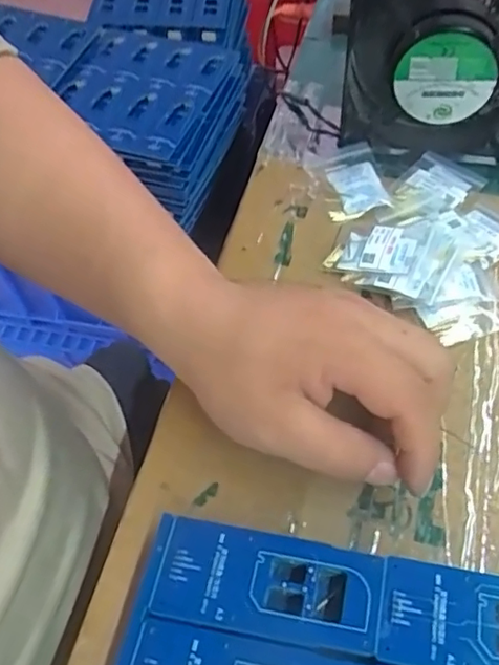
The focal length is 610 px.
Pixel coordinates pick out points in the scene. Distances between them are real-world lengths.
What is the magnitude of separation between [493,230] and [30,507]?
29.1cm

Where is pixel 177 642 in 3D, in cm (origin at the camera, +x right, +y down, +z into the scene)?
(-2.7, 12.0, 23.6)

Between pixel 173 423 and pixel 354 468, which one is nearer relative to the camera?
pixel 354 468

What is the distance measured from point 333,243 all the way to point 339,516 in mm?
163

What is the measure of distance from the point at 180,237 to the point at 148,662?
0.199m

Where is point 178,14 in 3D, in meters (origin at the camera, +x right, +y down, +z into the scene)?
(-0.082, -0.377, 0.738)

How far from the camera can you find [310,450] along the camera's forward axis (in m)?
0.251

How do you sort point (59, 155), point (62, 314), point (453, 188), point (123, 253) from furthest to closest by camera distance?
point (62, 314) > point (453, 188) > point (59, 155) > point (123, 253)

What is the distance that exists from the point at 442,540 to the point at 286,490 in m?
0.074

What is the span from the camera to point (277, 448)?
25.6 centimetres

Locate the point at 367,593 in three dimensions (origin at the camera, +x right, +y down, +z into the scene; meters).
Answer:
(0.047, 0.105, 0.240)

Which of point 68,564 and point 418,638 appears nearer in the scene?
point 418,638

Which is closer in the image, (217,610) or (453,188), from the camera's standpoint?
(217,610)

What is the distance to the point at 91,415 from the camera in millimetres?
419

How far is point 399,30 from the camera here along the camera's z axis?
347 millimetres

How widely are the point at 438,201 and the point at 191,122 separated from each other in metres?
0.342

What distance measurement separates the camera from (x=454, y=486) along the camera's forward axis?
0.920ft

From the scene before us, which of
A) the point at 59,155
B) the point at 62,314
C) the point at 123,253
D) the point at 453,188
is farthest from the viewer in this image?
the point at 62,314

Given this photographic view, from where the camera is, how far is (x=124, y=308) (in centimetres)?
30.9

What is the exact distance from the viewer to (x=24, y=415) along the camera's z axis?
0.315 m

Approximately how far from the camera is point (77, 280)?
0.328m

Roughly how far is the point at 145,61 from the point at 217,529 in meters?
0.581

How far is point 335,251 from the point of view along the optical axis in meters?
0.357
